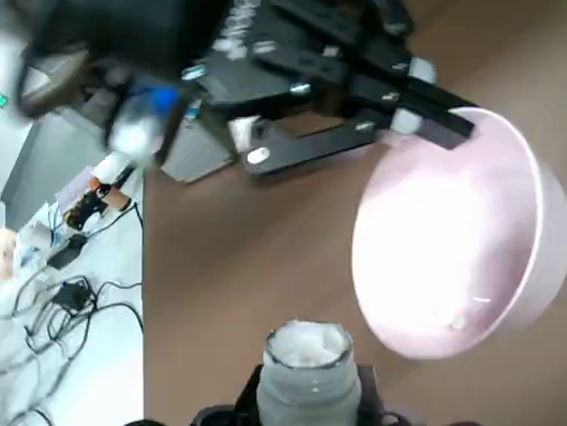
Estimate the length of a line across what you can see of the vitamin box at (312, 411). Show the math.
Actual size ≈ 2.9 cm
Endpoints: (258, 411), (357, 411)
Size in the image = 357 − 258 = 99 px
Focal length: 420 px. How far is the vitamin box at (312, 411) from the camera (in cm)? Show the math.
Depth = focal length × actual size ÷ size in the image = 420 × 2.9 ÷ 99 = 12.3 cm
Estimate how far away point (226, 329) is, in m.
0.60
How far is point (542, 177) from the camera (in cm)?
18.7
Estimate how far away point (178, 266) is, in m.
0.76
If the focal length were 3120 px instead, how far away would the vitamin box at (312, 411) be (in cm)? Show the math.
Depth = focal length × actual size ÷ size in the image = 3120 × 2.9 ÷ 99 = 91.4 cm
